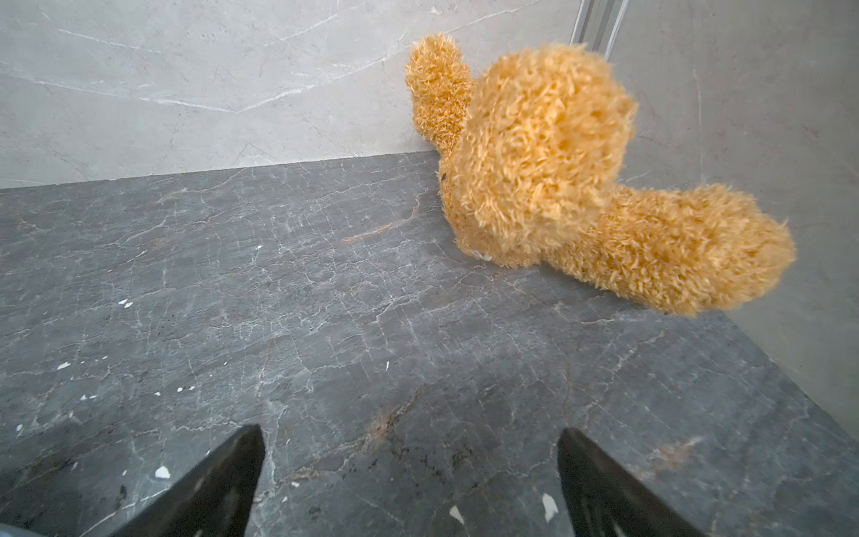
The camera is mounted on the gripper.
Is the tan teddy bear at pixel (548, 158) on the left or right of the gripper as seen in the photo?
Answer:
Right.
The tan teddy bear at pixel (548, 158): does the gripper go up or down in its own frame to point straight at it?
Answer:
Up.
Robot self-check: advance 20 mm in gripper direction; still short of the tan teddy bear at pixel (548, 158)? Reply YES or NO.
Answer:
YES.
